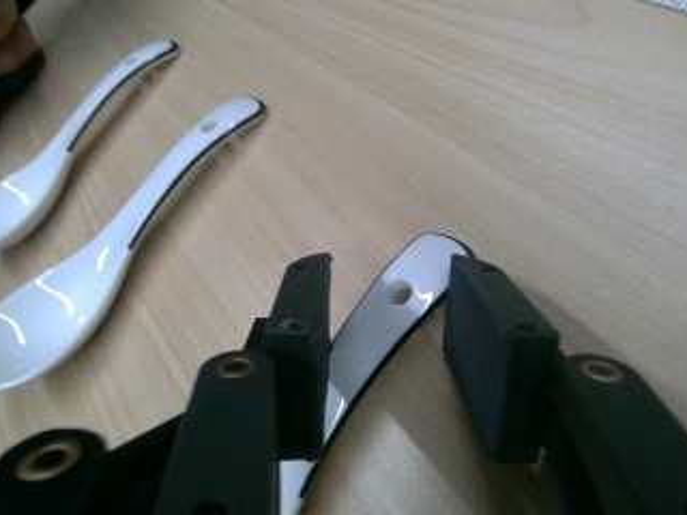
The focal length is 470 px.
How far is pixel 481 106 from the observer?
0.131m

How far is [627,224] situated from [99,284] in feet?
0.513

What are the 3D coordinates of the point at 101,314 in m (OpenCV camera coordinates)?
(-0.082, 0.019, 0.157)

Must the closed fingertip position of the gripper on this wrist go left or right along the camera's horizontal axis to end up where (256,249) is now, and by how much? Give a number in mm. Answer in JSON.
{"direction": "left", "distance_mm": 36}

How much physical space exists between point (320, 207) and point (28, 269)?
14.2cm

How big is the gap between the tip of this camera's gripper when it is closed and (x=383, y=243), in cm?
1.9

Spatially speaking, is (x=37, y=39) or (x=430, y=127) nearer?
(x=430, y=127)

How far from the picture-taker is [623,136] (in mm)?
111

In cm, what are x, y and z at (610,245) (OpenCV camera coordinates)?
(5.9, -0.3, 10.3)

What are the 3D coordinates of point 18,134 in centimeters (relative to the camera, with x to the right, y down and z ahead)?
(-18.0, -6.8, 25.6)

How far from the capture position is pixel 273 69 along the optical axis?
179mm

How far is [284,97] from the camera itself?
170 millimetres

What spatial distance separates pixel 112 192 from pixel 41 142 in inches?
3.18

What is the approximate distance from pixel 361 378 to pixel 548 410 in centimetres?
5.1

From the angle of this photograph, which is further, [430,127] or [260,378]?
[430,127]

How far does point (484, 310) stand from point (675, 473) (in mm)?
33

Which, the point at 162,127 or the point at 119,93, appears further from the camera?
the point at 119,93

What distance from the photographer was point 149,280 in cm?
16.4

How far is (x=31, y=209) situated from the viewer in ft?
0.638

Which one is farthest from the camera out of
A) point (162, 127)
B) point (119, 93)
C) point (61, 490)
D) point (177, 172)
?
point (119, 93)

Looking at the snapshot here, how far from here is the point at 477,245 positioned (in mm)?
117

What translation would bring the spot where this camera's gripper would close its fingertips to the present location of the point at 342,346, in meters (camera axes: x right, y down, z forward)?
(-0.009, 0.016, 0.004)

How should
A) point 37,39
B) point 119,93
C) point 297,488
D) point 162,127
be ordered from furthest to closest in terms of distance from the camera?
point 37,39 > point 119,93 > point 162,127 > point 297,488

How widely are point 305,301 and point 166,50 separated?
0.591 feet

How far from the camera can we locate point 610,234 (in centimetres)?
10.4

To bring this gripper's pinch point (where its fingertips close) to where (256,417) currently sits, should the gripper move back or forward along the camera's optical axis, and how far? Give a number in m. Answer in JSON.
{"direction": "back", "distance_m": 0.054}

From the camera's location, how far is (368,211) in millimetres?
135
